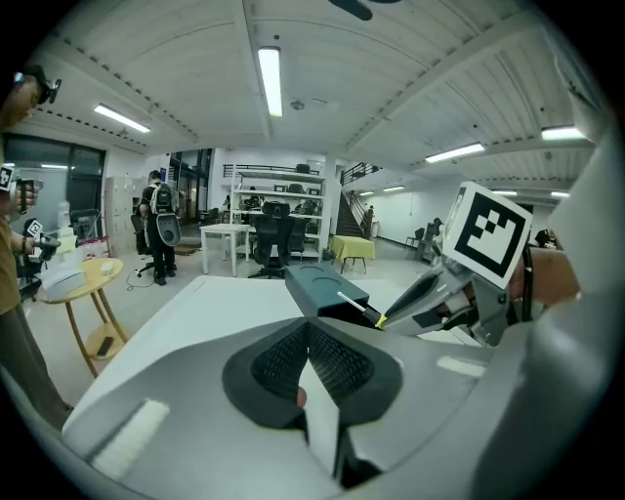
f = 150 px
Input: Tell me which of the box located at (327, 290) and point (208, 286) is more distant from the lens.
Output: point (208, 286)
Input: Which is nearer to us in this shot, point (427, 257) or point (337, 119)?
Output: point (337, 119)
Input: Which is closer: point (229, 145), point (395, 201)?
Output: point (229, 145)
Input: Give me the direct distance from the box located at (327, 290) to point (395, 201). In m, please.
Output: about 6.50 m
